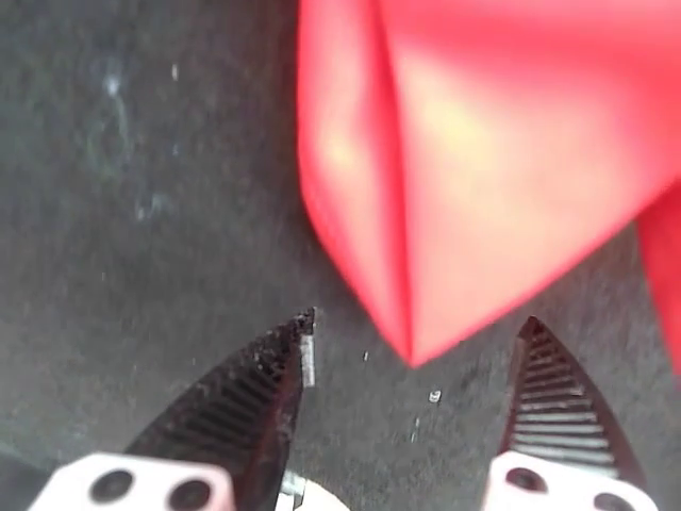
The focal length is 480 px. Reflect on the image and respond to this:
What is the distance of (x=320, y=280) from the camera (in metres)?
0.144

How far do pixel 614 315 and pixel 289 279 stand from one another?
0.317 feet

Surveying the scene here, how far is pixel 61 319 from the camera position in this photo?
160mm

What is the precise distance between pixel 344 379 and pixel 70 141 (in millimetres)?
110

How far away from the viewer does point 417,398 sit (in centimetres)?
16.9

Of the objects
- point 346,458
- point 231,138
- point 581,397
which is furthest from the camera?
point 346,458

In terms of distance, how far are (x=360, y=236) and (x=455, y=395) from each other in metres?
0.083

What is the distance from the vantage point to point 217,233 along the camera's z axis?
138 millimetres

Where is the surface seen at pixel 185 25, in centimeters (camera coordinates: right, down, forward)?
(-3.4, -5.0, 10.9)

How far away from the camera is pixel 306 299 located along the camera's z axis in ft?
0.489

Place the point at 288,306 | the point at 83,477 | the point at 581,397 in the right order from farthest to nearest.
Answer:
the point at 288,306, the point at 581,397, the point at 83,477

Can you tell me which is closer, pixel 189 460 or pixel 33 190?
pixel 189 460

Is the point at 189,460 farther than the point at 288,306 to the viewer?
No

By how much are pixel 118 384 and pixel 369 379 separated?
0.300ft

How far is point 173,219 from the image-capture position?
13.6cm

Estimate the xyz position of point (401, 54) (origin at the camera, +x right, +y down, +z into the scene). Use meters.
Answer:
(0.013, -0.040, 0.099)

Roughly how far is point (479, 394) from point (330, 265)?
0.236ft

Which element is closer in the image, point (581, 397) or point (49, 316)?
point (581, 397)

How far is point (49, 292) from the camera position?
15.3cm

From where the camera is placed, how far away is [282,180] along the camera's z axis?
0.127 metres

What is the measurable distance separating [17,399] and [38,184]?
10.0 cm

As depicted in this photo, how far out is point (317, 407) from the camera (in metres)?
0.176

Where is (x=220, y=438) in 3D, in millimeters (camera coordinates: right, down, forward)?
(-21, 34, 87)
